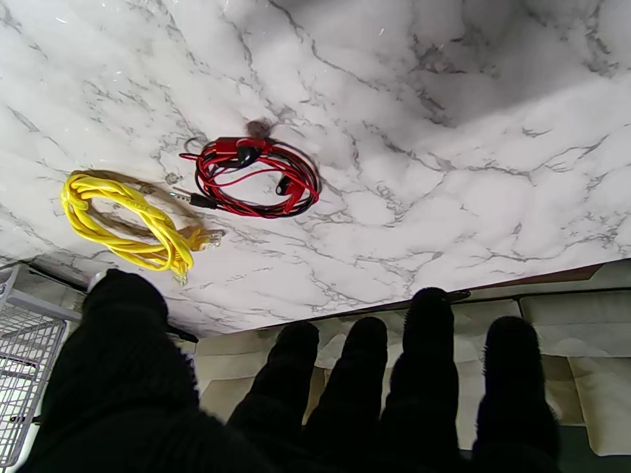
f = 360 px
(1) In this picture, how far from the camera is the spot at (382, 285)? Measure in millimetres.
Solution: It's 389 millimetres away.
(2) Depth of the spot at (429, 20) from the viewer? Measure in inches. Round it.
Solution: I'd estimate 6 inches.
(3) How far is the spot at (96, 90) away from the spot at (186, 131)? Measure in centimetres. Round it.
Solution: The distance is about 5 centimetres.
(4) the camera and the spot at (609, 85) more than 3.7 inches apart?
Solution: Yes.
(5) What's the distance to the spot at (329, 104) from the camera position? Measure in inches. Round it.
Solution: The spot at (329, 104) sits about 8 inches away.
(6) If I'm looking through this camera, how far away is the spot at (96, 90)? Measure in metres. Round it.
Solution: About 0.19 metres.
